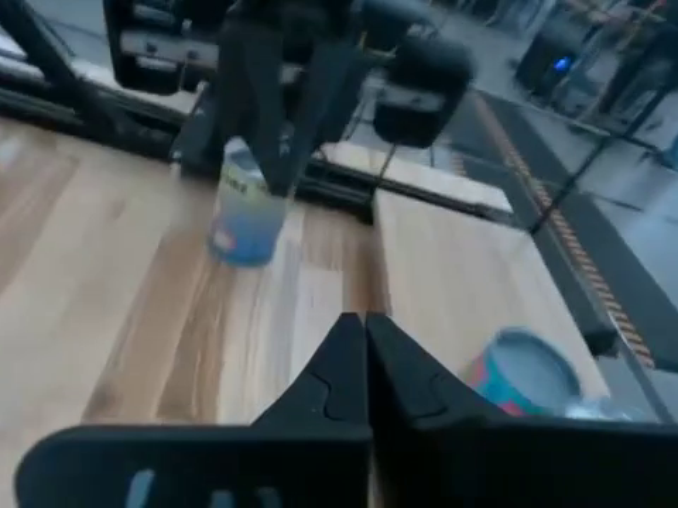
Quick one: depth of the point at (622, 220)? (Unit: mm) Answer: approx. 2927 mm
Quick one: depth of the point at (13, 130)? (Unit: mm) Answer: approx. 454 mm
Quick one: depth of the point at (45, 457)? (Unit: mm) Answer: approx. 34 mm
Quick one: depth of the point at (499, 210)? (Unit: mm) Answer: approx. 618 mm
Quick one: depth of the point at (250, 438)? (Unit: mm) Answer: approx. 34 mm
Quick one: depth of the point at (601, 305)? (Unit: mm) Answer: approx. 2087 mm
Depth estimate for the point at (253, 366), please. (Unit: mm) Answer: approx. 347 mm
